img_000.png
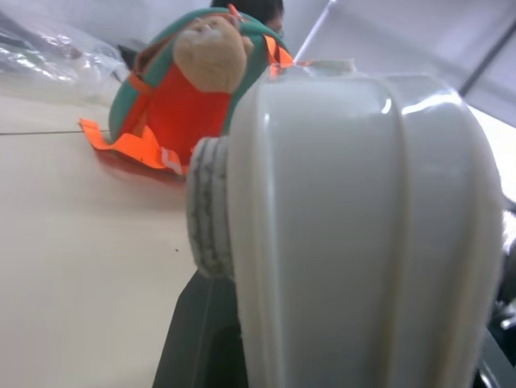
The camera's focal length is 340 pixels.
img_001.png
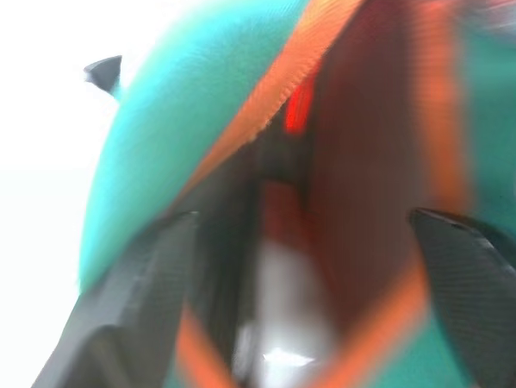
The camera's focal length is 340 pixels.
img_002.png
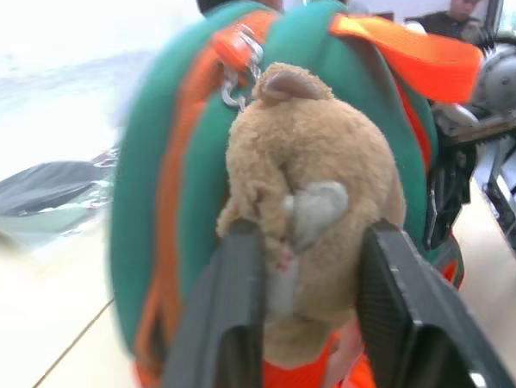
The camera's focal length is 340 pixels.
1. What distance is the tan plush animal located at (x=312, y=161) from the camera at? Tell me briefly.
About 8.6 centimetres.
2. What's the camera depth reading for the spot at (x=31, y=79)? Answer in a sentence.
I'd say 65.7 centimetres.
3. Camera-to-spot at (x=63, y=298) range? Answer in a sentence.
It's 37.8 centimetres away.
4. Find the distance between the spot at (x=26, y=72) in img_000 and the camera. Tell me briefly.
Approximately 43.8 centimetres.
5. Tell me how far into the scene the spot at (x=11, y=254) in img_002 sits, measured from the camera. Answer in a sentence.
The spot at (x=11, y=254) in img_002 sits about 46.1 centimetres away.
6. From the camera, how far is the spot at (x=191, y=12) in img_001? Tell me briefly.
7.3 centimetres.
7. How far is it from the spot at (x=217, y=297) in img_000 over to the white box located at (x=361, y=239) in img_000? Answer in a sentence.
It comes to 2.9 centimetres.
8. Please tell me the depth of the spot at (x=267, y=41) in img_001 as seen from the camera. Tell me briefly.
Close to 8.1 centimetres.
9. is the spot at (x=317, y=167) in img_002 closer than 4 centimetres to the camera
No.
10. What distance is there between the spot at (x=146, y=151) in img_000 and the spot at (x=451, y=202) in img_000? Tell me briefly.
Straight line: 37.9 centimetres.
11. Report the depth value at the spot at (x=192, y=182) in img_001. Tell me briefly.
Estimated at 9.5 centimetres.
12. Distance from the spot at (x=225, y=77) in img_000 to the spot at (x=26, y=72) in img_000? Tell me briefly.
27.3 centimetres
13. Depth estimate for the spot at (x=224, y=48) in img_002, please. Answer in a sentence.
It's 12.4 centimetres away.
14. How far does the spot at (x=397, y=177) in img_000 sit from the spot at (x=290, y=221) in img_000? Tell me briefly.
Roughly 1.9 centimetres.
